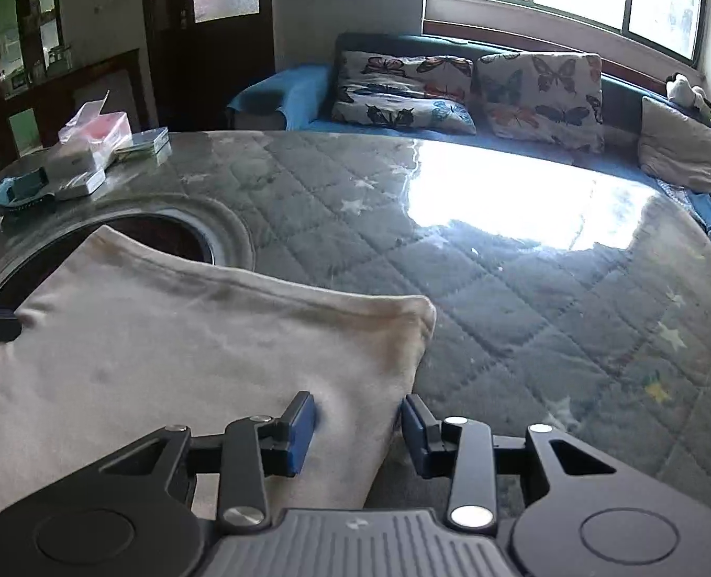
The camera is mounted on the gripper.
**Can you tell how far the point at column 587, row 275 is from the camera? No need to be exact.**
about 10 inches

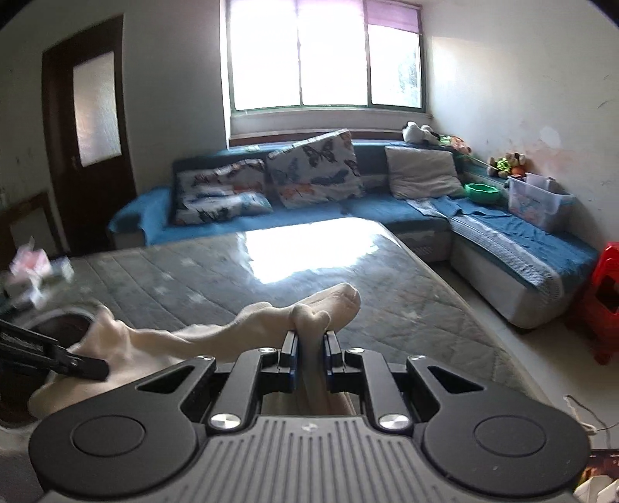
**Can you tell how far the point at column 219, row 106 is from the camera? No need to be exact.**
about 71 inches

